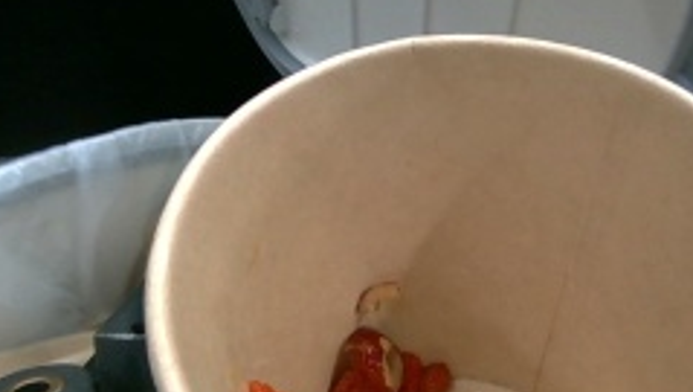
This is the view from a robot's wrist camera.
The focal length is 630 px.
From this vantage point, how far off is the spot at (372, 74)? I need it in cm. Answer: 9.6 centimetres
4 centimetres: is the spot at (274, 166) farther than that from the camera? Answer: yes
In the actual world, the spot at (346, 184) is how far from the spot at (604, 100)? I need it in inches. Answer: 1.8 inches
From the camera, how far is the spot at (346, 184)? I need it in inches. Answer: 4.4 inches
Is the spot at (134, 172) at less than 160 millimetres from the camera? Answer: no
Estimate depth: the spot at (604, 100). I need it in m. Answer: 0.093 metres
